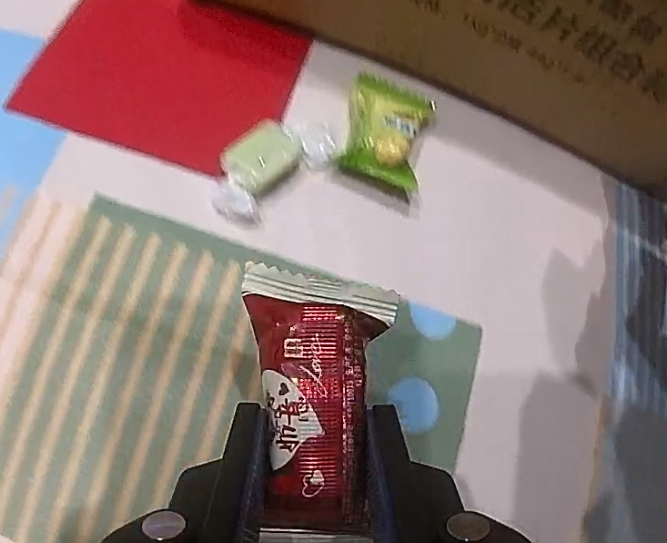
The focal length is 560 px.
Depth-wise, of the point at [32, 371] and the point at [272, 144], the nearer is the point at [32, 371].
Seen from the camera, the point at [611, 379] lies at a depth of 7.5 inches.
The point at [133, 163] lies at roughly 6.8 inches from the camera.
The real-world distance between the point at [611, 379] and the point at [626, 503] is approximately 1.9 inches.
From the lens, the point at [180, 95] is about 7.3 inches away.
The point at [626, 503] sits 6.9 inches from the camera.
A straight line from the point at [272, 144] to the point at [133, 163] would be 1.8 inches long.
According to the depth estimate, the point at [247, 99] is 7.5 inches from the camera.
